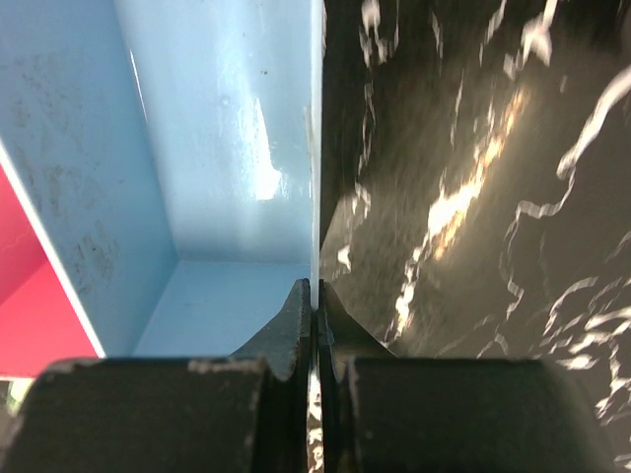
### depth check: the point at 595,280 vs the point at 48,254, which is farther
Use a full sentence.
Checking the point at 595,280 against the point at 48,254, the farther from the camera turns out to be the point at 595,280.

### Let me know the depth of the point at 106,342. Answer in inches. Use a full sentence.
In camera coordinates, the point at 106,342 has a depth of 5.5 inches.

### So how far away from us is the point at 245,273 in this picture? Answer in inches. Use a full sentence.
Looking through the camera, the point at 245,273 is about 7.5 inches away.

